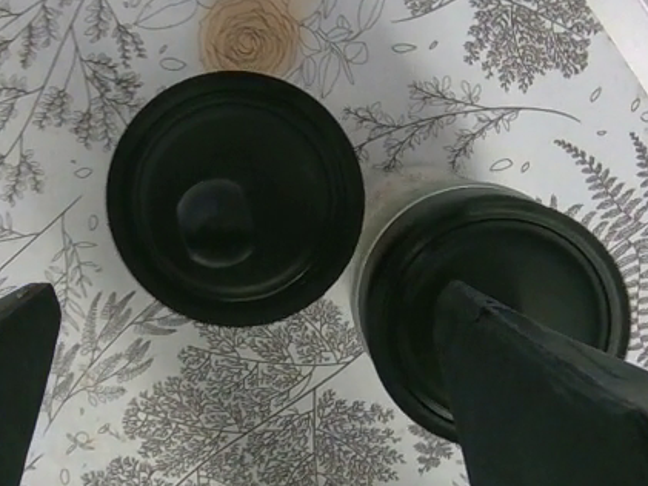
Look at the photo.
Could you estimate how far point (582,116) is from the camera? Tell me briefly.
Close to 26.5 cm.
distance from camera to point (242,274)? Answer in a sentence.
Point (242,274) sits about 15.9 cm away.
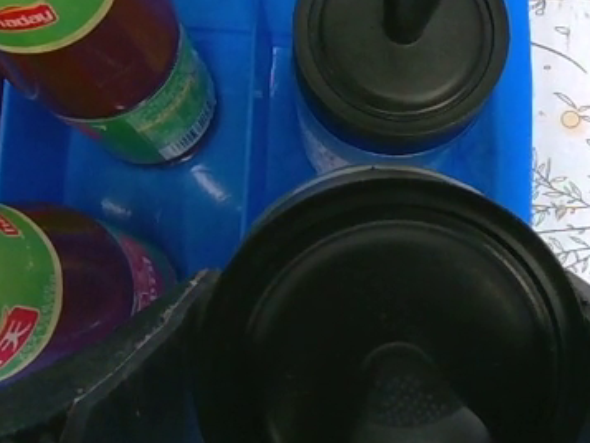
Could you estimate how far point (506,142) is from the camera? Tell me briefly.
Close to 22.0 cm.
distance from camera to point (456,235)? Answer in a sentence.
Point (456,235) sits about 10.8 cm away.
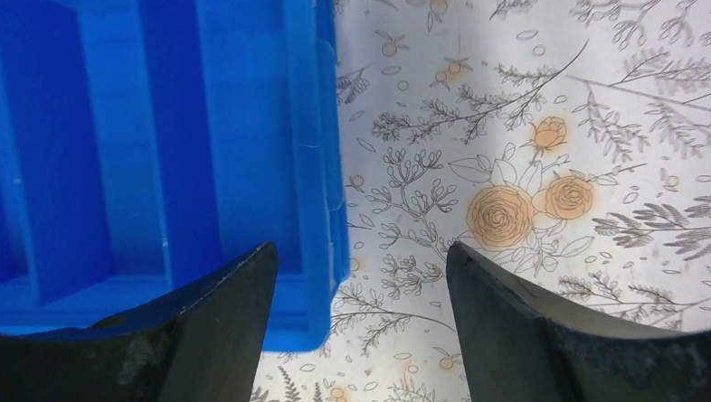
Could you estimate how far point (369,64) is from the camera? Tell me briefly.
Close to 23.6 cm.
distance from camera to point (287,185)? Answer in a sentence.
Point (287,185) sits about 25.0 cm away.
